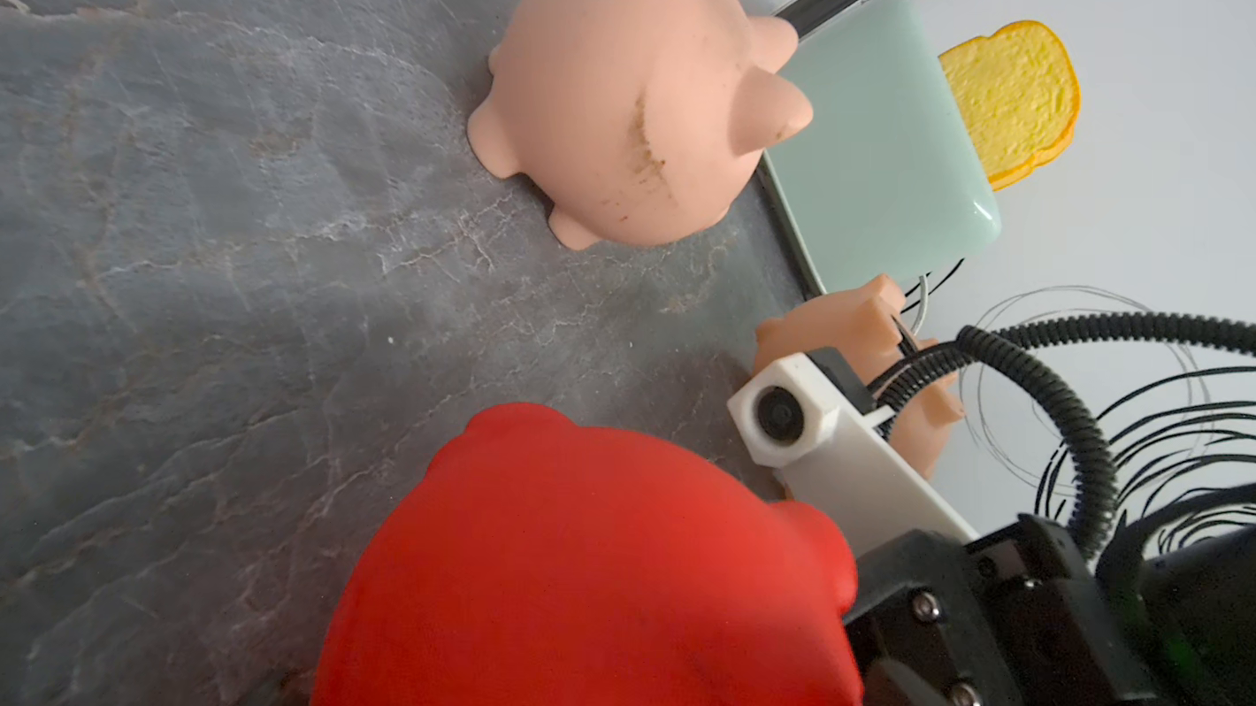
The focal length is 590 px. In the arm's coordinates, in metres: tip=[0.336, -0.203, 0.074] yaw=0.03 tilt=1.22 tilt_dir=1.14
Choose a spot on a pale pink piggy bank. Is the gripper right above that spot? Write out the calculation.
Pale pink piggy bank: pixel (635, 109)
Where the gripper would land: (581, 675)
Gap right in the image: about 0.036 m
Gap up in the image: about 0.163 m
Image right, in the arm's axes = (cos(yaw), sin(yaw)) = (cos(0.03), sin(0.03)) = (1.000, 0.030)
Image up, in the arm's axes = (-sin(yaw), cos(yaw)) = (-0.030, 1.000)
Move = gap right * image right + gap up * image up = 0.036 * (1.000, 0.030) + 0.163 * (-0.030, 1.000) = (0.031, 0.164) m
New position = tip + move = (0.336, -0.203) + (0.031, 0.164) = (0.367, -0.039) m
Length of the move = sqrt(0.031^2 + 0.164^2) = 0.167 m
Lined up (within 0.02 m)? 0.167 >= 0.02, so no
